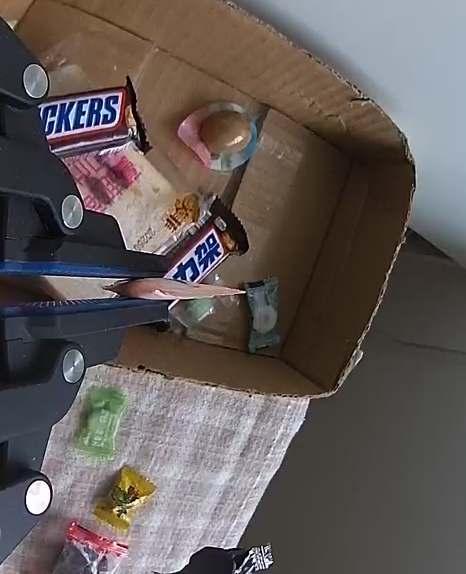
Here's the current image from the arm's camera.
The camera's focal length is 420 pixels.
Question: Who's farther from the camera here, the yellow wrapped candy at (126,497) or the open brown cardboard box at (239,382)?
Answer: the yellow wrapped candy

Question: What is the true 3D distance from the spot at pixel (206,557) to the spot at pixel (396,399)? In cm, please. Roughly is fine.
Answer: approximately 61 centimeters

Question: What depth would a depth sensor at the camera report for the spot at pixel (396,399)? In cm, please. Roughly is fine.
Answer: approximately 67 centimeters

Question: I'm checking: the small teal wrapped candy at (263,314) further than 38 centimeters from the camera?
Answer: no

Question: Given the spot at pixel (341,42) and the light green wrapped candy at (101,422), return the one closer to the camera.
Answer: the spot at pixel (341,42)

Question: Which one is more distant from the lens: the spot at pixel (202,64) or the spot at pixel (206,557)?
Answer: the spot at pixel (202,64)

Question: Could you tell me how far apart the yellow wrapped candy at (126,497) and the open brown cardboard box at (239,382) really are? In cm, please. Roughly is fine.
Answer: approximately 13 centimeters

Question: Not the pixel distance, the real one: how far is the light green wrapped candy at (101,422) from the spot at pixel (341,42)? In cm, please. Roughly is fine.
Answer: approximately 26 centimeters

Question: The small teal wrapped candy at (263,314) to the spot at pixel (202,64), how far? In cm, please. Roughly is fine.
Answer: approximately 16 centimeters

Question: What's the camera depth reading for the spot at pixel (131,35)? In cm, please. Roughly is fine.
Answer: approximately 20 centimeters

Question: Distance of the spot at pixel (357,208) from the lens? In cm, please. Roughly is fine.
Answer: approximately 28 centimeters

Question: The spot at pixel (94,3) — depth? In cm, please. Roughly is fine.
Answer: approximately 18 centimeters

